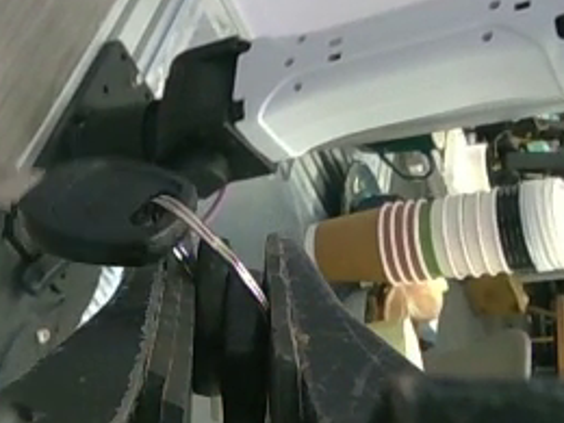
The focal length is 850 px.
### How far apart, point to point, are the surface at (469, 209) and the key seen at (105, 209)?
76.6 cm

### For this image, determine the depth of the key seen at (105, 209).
13.7 cm

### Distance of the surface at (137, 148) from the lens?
54.4 cm

